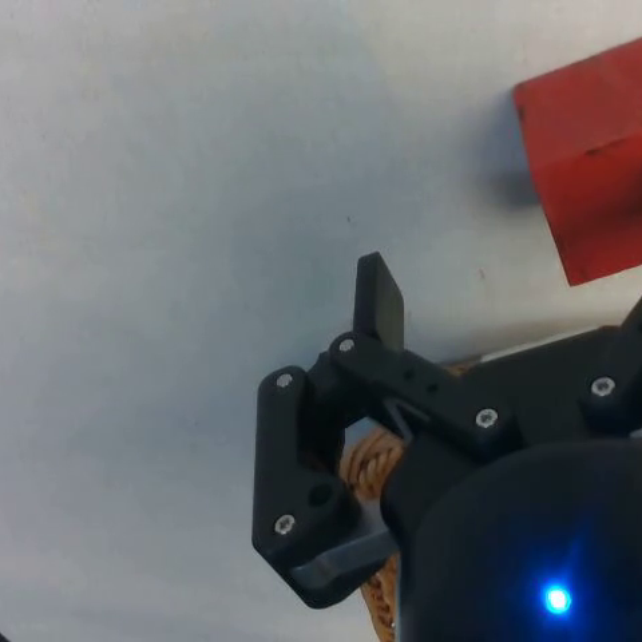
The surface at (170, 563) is 0.0 cm above the table.
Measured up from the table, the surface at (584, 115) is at 3.3 cm.
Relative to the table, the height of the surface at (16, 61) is 0.0 cm.
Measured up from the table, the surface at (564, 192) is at 5.1 cm.
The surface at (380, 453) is 6.2 cm above the table.
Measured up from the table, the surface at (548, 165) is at 5.0 cm.
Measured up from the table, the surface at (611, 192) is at 5.1 cm.
